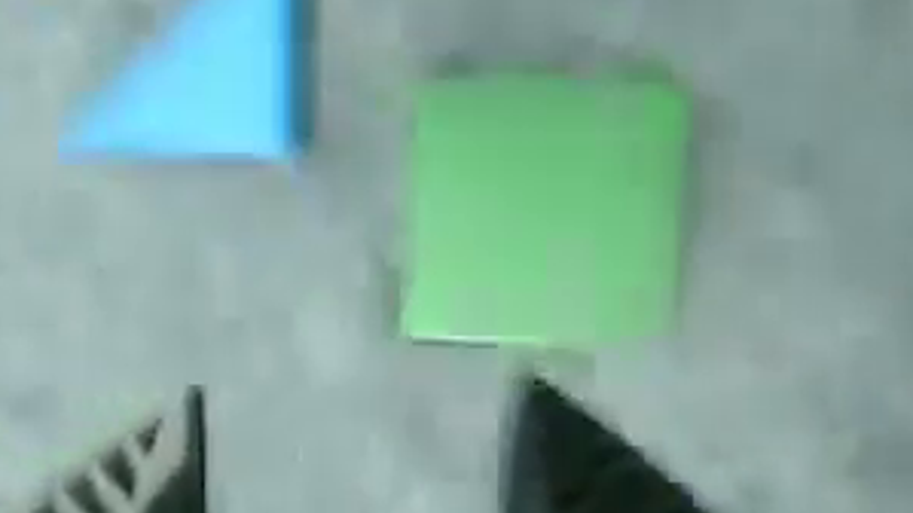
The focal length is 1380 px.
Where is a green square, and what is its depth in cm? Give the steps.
Location: (545, 221)
Endpoints: (409, 203), (680, 217)
Span in pixels = sqrt((680 - 409)**2 + (217 - 203)**2) = 271 px
Physical span ~ 3.7 cm
Distance from the camera = focal length * physical span / span in pixels = 1380 * 3.7 / 271 = 18.8 cm
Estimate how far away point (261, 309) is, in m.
0.198
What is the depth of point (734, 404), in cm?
18.8
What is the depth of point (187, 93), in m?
0.189
